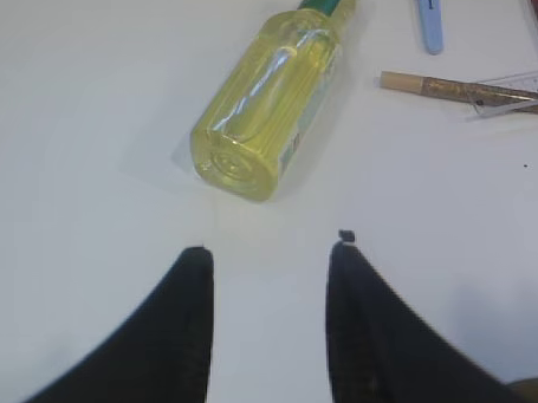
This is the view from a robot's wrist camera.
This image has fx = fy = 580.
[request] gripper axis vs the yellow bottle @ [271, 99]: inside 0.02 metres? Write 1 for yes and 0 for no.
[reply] 0
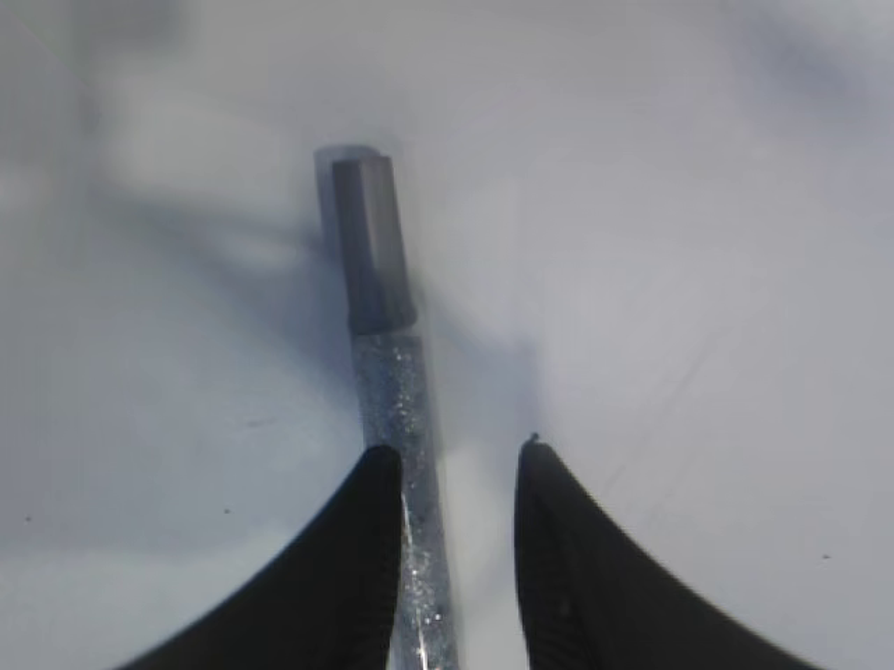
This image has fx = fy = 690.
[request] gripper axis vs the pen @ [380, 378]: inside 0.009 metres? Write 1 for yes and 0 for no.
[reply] 0
